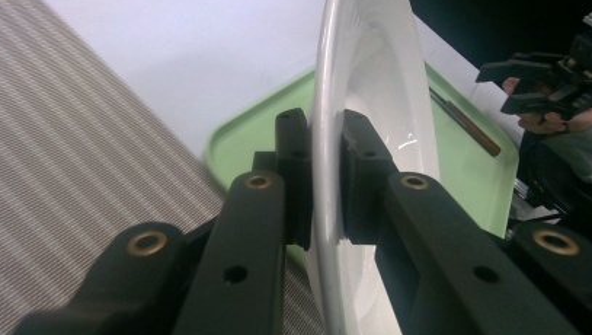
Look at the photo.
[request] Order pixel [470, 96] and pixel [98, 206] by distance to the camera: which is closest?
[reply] pixel [98, 206]
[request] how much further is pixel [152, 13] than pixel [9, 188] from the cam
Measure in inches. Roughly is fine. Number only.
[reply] 5
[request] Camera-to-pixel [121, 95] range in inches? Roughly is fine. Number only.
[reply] 9
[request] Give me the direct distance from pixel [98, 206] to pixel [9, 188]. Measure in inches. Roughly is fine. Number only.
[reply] 2
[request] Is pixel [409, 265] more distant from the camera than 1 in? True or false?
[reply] true
